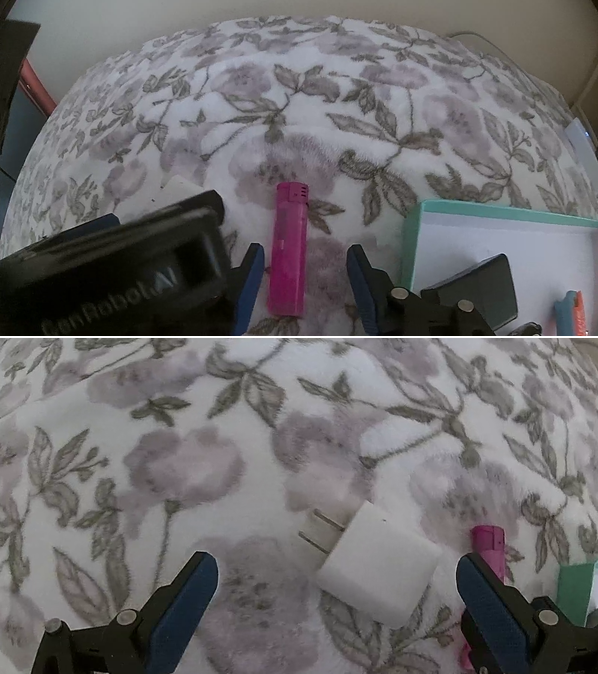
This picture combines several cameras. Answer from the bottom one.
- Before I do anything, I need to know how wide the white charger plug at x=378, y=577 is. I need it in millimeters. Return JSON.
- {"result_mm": 41}
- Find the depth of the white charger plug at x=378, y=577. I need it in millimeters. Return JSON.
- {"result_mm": 110}
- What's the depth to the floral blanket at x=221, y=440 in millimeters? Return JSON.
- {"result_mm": 148}
